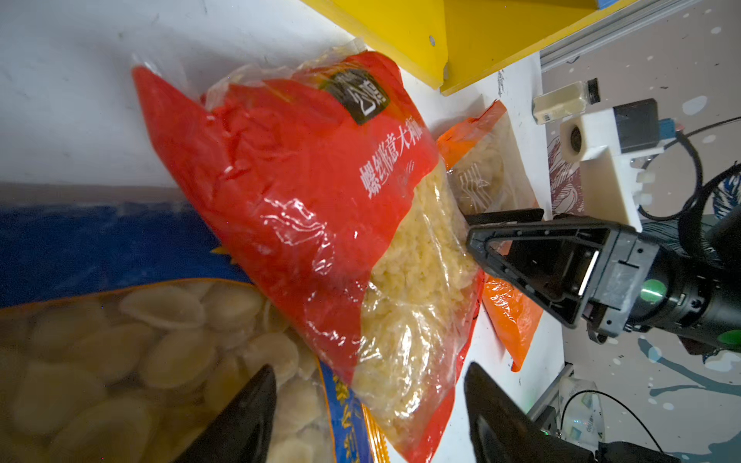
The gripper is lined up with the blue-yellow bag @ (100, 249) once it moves 8 cm left and 5 cm up.
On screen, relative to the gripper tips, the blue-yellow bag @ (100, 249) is higher.
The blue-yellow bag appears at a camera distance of 8 cm.
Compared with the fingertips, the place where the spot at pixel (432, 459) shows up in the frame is lower.
